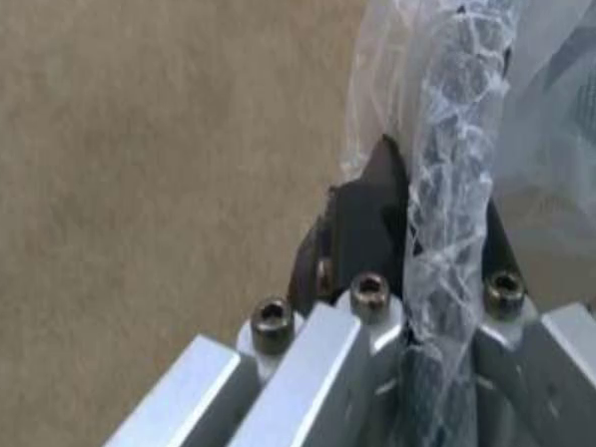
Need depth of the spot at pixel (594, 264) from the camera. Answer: 22.4 cm
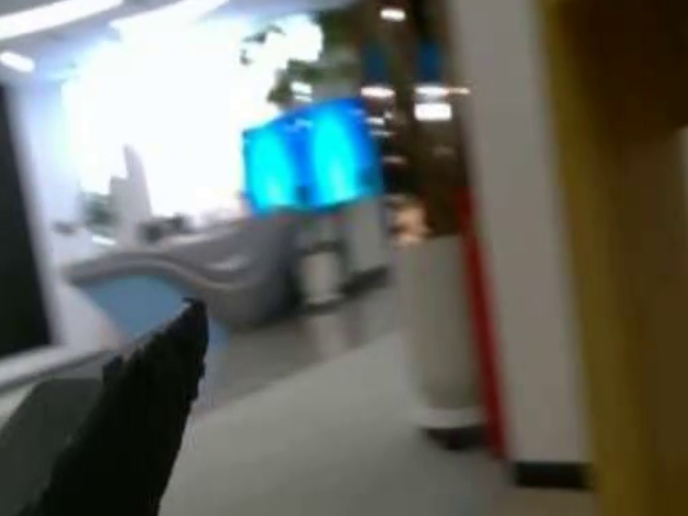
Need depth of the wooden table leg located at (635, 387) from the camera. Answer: 72.0 cm
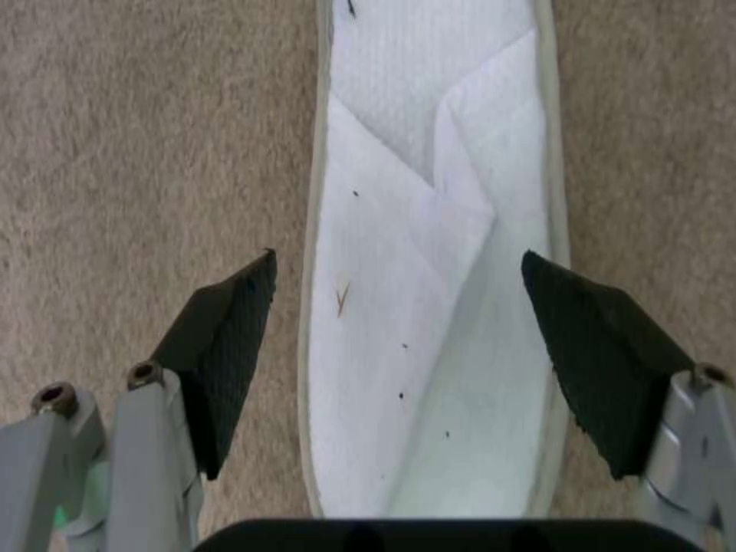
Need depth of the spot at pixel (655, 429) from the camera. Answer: 8.2 cm
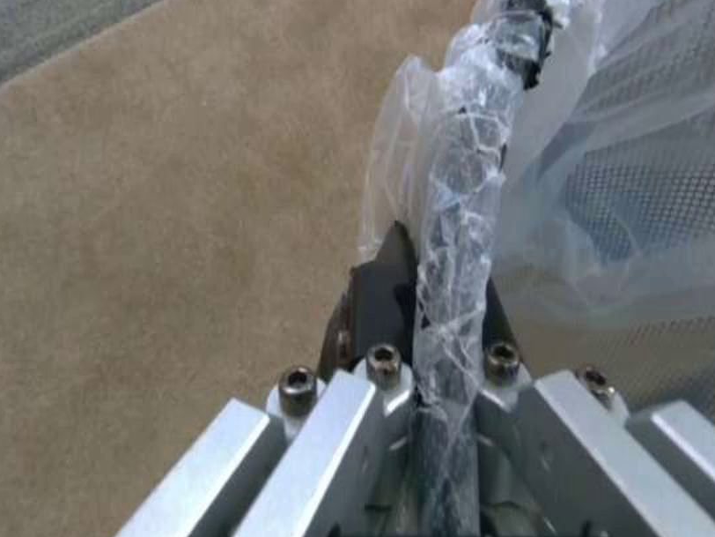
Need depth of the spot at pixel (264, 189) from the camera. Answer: 59.0 cm
